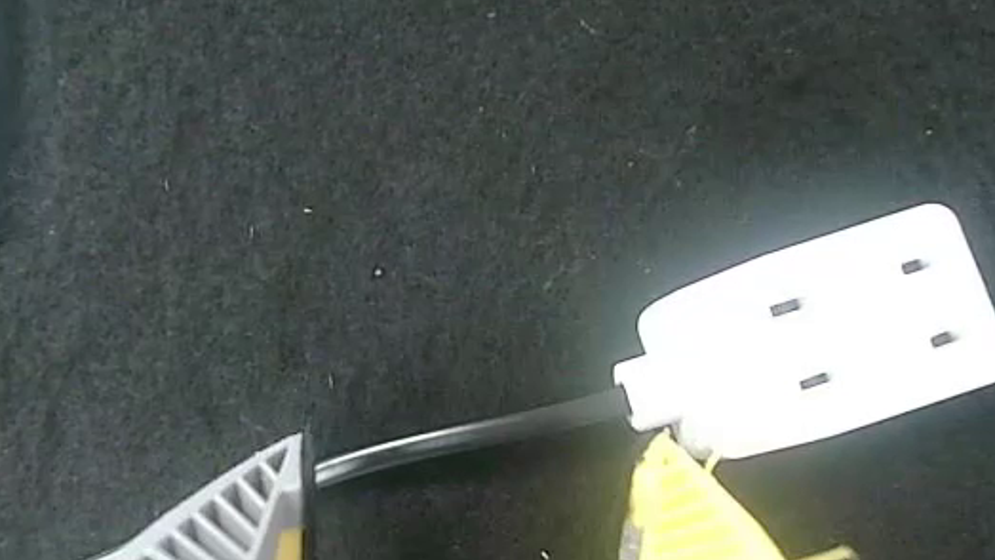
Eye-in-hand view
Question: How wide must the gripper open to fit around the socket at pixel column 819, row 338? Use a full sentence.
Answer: The width of the socket at pixel column 819, row 338 is 3.0 cm.

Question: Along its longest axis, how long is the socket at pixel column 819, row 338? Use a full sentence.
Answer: The longest measurement of the socket at pixel column 819, row 338 is around 5.8 cm.

